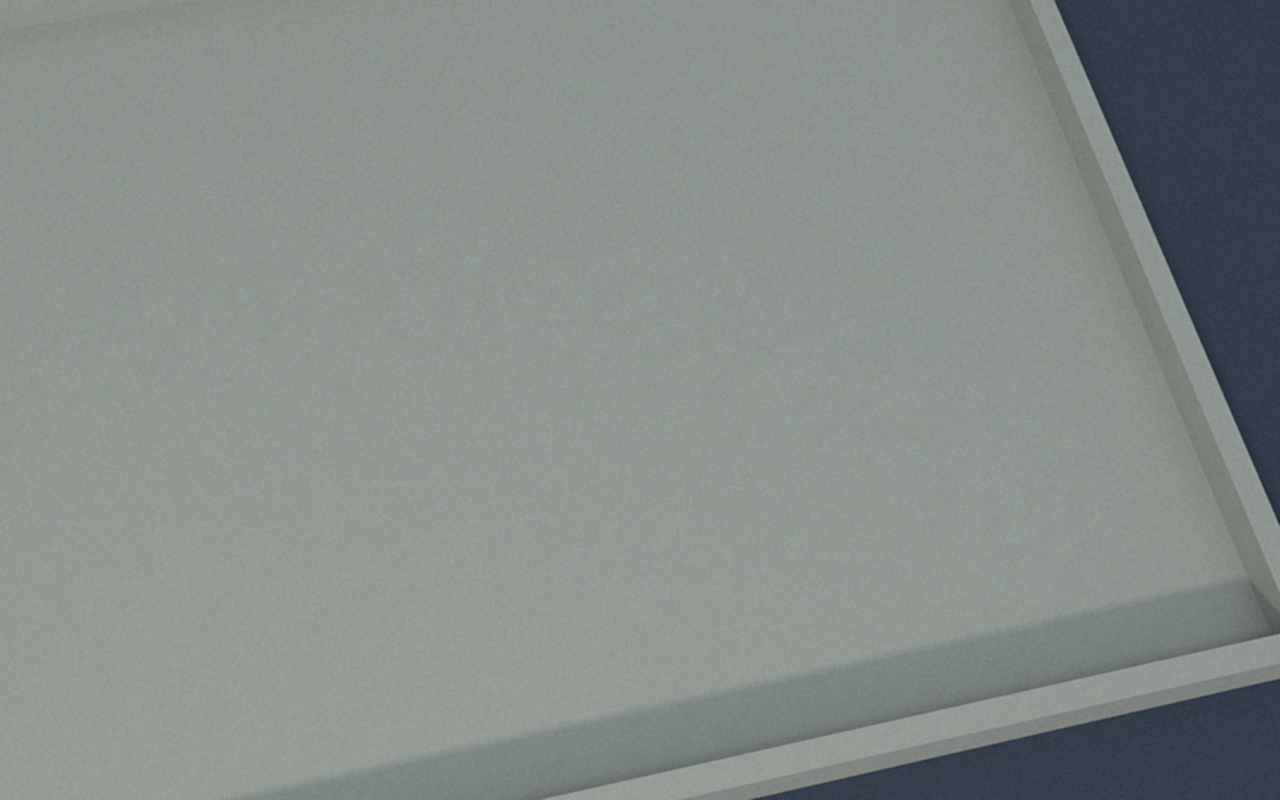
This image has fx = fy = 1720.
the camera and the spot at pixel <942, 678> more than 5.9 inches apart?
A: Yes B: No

A

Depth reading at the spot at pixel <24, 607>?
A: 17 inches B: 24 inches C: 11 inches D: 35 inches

C

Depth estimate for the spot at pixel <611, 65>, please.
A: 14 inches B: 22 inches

A

